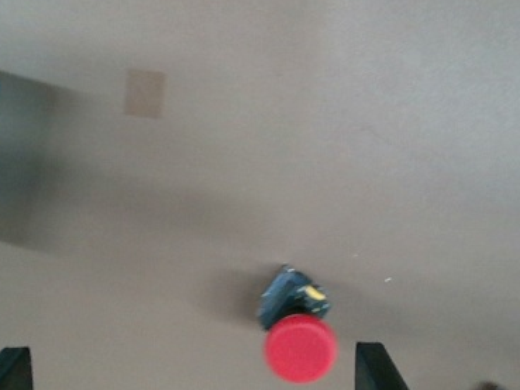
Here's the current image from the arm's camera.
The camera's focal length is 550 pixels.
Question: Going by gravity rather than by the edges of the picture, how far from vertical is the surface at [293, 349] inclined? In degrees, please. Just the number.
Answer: 88

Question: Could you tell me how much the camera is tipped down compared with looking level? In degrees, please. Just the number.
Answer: 76

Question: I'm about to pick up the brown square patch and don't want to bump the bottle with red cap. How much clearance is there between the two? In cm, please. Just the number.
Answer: 13

